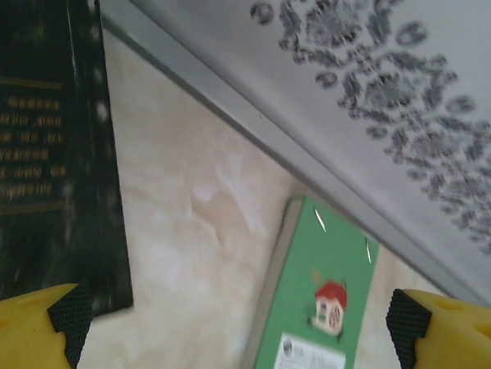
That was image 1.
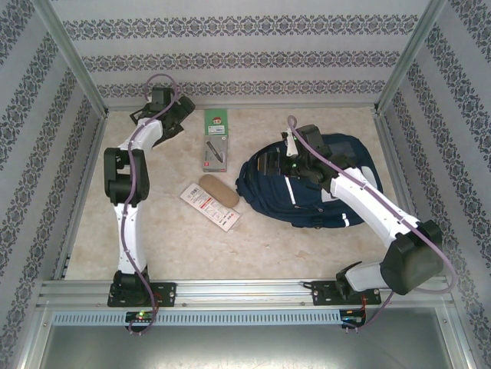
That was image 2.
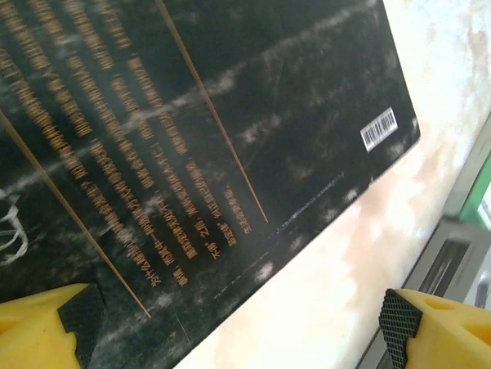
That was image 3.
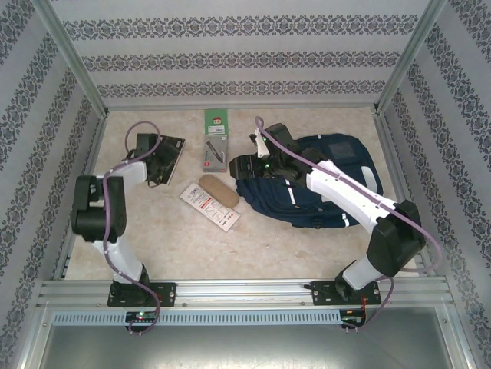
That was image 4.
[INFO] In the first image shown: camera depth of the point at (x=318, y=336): 21.1 cm
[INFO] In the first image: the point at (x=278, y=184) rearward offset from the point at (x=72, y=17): 8.3 cm
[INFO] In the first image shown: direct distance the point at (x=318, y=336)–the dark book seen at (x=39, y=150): 19.3 cm
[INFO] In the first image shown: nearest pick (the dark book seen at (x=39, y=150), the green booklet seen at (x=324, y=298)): the dark book
